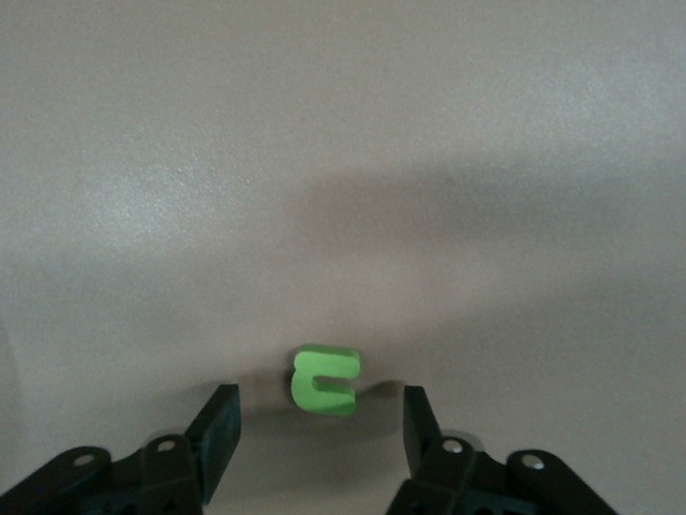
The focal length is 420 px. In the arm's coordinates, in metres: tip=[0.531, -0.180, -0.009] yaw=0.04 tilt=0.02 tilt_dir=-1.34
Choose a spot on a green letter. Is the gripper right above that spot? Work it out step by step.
Green letter: pixel (306, 380)
Spot straight below the gripper: (320, 419)
Gap right in the picture ≈ -0.004 m
Gap up in the picture ≈ 0.020 m
Picture right, in the arm's axes = (cos(yaw), sin(yaw)) = (cos(0.04), sin(0.04)) = (0.999, 0.040)
Picture up, in the arm's axes = (-sin(yaw), cos(yaw)) = (-0.040, 0.999)
Move = gap right × picture right + gap up × picture up = -0.004 × (0.999, 0.040) + 0.020 × (-0.040, 0.999) = (-0.005, 0.020) m
New position = tip + move = (0.531, -0.180) + (-0.005, 0.020) = (0.526, -0.160) m
Distance to move = √((-0.005)² + 0.020²) = 0.021 m
Lined up (within 0.02 m)? 0.021 ≥ 0.02, so no
